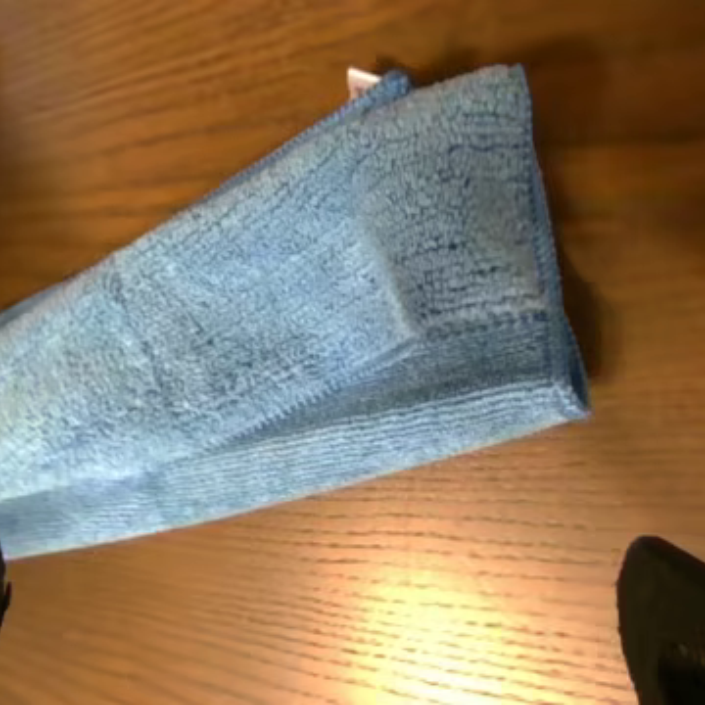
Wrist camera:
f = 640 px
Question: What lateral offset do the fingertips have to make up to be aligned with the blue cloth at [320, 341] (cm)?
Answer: 0.3 to the right

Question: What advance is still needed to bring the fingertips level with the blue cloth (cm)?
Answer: 10.5

